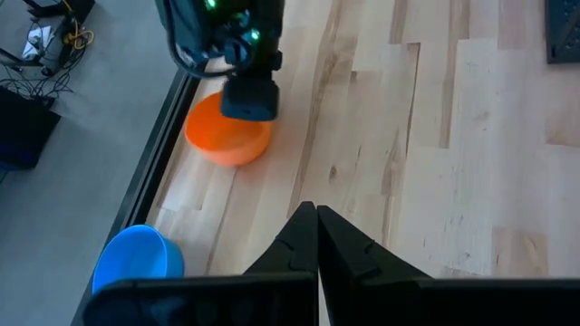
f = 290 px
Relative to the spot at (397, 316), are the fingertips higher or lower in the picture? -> higher
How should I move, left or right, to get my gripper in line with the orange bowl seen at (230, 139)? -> left
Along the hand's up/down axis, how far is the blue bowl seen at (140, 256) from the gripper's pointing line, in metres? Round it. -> down by 0.21 meters
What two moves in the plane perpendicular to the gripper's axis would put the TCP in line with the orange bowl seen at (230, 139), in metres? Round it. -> left by 0.11 meters / down by 0.06 meters
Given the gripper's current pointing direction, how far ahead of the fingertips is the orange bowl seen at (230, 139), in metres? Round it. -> 0.34 meters
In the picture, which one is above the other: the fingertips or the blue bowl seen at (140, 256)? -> the fingertips
